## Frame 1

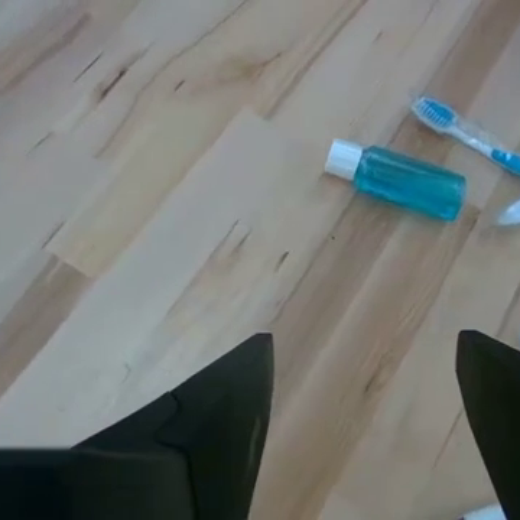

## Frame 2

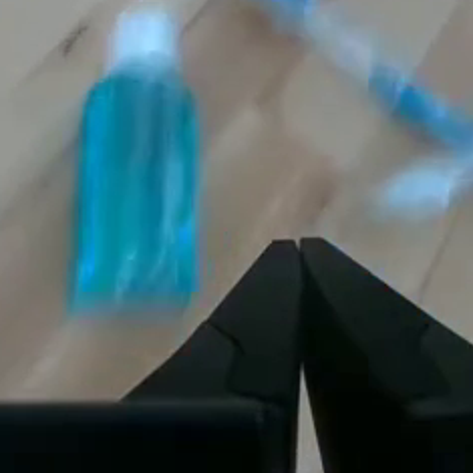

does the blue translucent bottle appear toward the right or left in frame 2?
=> left
